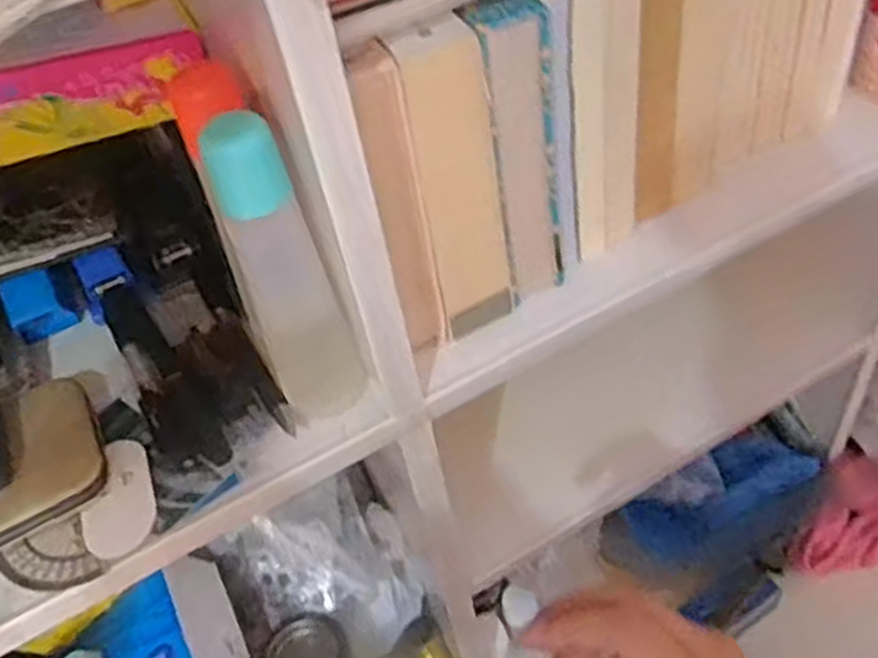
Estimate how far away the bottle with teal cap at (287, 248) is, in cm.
38.2
